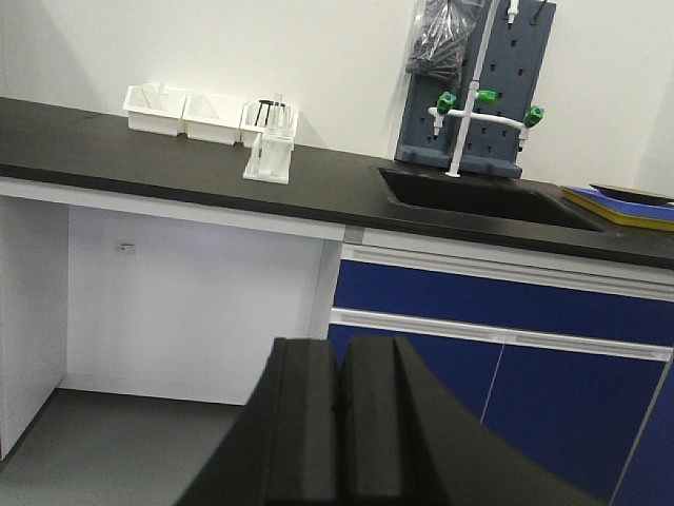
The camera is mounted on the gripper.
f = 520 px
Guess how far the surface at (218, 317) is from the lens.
~143.1 centimeters.
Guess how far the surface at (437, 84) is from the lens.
~161.9 centimeters.
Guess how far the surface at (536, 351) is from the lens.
~113.8 centimeters.
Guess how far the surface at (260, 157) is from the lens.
~113.4 centimeters.
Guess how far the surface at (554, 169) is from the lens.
~177.7 centimeters.
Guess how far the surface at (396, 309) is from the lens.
~108.4 centimeters.
